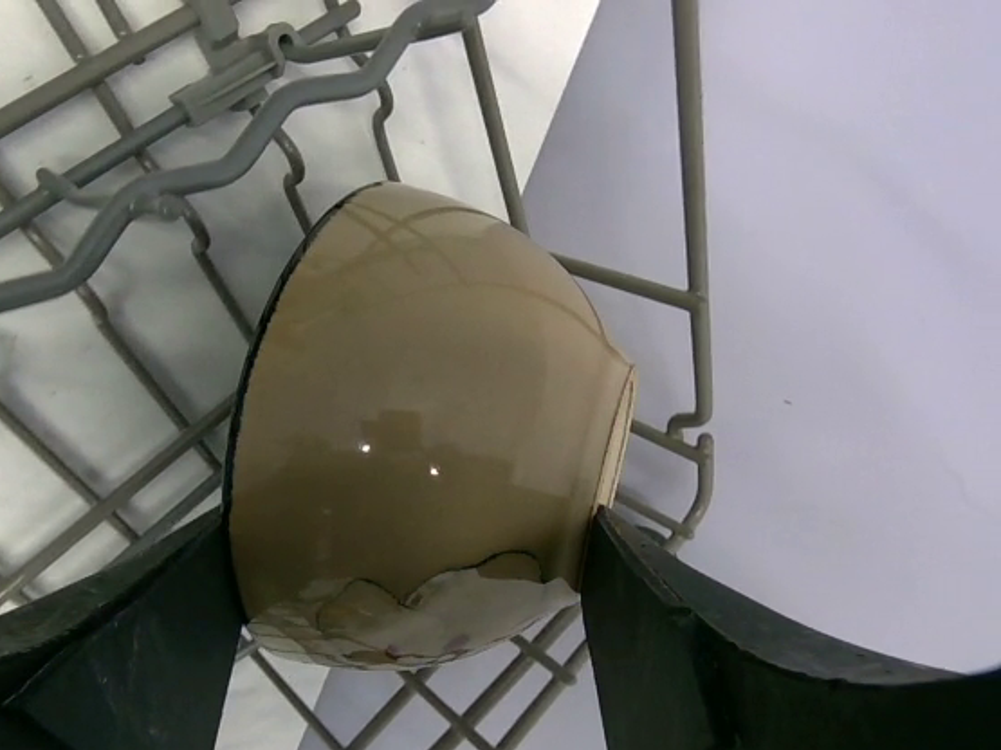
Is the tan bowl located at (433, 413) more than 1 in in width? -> yes
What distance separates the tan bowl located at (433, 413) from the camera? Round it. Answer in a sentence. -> The tan bowl located at (433, 413) lies at roughly 12 cm from the camera.
